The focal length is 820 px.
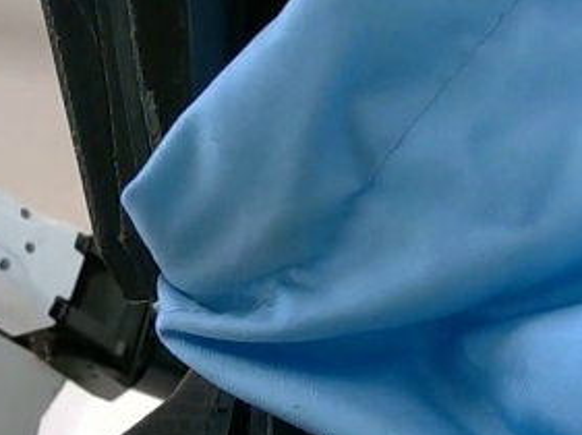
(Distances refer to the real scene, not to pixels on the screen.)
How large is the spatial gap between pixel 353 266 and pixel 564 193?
27 mm

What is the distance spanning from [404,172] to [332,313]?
0.02 metres

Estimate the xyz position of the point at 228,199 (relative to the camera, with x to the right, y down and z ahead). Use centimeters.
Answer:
(-0.8, -0.2, 9.9)

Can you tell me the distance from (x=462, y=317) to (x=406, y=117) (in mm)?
27

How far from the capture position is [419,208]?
102 mm

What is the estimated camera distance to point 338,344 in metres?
0.10

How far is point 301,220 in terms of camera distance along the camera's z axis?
10.2cm

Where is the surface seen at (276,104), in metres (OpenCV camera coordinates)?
(-0.002, -0.014, 0.100)

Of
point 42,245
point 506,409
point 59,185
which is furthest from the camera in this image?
point 59,185

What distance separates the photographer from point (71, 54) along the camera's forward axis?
0.10m

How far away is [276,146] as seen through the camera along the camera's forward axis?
0.10 m

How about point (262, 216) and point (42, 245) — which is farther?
point (42, 245)

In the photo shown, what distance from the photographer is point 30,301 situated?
1.564 feet

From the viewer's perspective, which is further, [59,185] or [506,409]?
[59,185]

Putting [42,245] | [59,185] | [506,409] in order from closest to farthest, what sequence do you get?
[506,409] < [42,245] < [59,185]

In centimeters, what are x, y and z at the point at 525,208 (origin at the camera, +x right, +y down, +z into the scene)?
(2.9, -0.1, 10.0)

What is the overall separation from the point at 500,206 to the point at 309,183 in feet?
0.08

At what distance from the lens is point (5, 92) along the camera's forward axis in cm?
79.1

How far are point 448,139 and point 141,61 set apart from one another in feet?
0.13

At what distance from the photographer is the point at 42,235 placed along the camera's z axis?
49.1 cm

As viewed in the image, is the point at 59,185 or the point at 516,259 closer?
the point at 516,259

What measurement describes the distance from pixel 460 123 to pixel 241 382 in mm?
43

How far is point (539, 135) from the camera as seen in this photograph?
0.10 m
